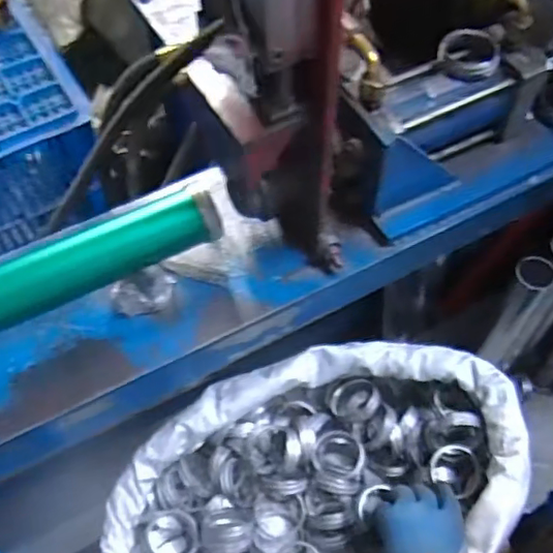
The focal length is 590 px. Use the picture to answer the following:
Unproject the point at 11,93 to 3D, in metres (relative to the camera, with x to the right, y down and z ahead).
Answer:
(-0.376, -0.246, 0.942)

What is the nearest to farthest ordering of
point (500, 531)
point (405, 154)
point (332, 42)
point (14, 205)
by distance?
point (332, 42)
point (500, 531)
point (405, 154)
point (14, 205)

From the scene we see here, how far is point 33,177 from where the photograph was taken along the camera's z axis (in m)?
0.94

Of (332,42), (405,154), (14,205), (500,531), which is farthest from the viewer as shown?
(14,205)

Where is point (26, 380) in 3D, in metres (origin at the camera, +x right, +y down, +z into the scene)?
(-0.227, 0.099, 0.537)

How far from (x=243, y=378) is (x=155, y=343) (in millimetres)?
120

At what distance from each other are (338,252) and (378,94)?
0.485ft

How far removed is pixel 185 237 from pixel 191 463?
26.3cm

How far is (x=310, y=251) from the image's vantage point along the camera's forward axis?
0.61m

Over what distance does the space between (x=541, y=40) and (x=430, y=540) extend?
2.006 ft

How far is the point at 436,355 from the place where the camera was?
0.64m

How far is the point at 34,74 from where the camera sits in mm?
969

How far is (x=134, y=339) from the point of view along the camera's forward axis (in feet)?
1.85

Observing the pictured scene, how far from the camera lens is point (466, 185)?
2.160 ft

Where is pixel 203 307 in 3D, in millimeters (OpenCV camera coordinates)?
(-71, 36, 589)

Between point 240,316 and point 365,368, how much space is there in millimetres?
157

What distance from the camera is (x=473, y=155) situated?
67.8 cm

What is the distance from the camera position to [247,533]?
0.61 meters

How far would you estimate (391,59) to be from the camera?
895mm

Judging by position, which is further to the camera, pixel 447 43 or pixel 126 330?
pixel 447 43

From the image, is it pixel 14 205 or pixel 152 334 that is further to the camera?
pixel 14 205

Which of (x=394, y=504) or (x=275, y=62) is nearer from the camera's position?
(x=275, y=62)

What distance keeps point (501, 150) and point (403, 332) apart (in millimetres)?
403
